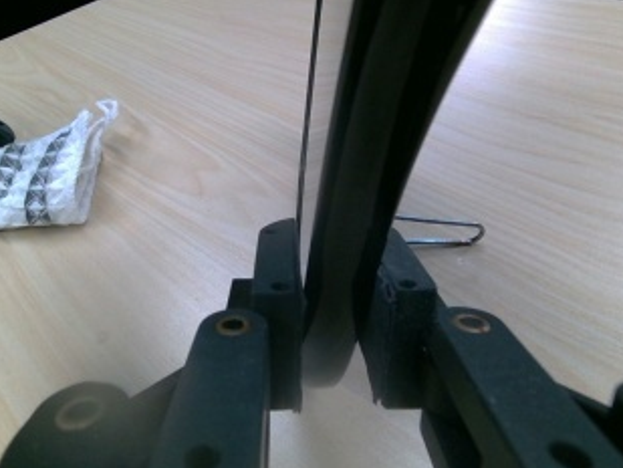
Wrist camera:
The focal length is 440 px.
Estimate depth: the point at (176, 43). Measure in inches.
15.1in.
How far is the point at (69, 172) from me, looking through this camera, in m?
0.214m.
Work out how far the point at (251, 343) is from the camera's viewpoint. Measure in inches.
2.6in.
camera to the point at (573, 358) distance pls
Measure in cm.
16.8cm.
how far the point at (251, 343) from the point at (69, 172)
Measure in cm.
19.3cm.
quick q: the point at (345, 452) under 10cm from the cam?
No.
